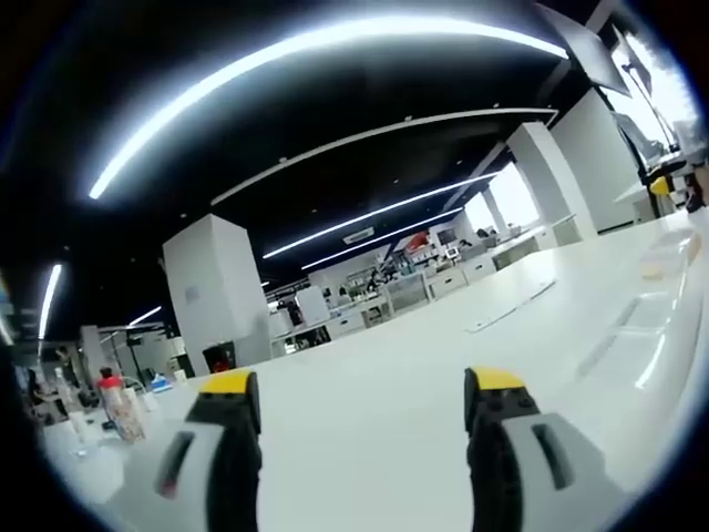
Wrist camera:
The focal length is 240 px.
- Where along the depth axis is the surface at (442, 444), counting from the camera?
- 0.6 ft.
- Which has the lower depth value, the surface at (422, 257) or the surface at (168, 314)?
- The surface at (168, 314).
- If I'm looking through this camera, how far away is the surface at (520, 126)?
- 9.6 ft.
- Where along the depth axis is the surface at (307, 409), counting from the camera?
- 1.2 ft.
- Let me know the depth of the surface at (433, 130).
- 9.2 ft.
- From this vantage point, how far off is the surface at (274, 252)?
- 14.8 ft.
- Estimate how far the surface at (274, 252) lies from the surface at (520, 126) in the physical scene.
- 17.6 ft.
